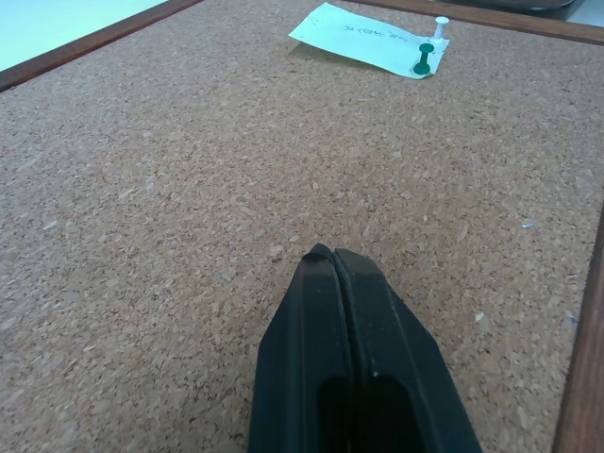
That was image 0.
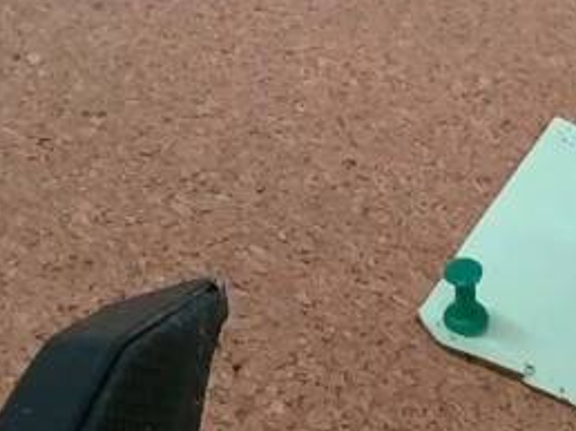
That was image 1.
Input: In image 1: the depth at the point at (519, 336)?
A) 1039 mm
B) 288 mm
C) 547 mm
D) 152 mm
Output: D
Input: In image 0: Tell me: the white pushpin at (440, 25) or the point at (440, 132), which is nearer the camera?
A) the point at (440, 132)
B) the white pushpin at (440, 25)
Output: A
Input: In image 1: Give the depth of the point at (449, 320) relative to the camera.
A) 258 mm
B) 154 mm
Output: B
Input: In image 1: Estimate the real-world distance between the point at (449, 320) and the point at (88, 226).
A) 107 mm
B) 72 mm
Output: B
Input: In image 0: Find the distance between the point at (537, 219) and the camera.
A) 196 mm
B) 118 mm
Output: B
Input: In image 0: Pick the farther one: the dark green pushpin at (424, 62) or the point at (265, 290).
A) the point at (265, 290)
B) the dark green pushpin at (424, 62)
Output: B
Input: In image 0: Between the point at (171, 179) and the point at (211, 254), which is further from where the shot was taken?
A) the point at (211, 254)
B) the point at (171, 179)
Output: B
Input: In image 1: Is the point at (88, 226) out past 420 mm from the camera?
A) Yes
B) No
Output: B
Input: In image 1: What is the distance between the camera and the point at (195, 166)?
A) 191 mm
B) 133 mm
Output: A
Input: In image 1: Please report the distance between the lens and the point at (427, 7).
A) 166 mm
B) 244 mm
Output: B
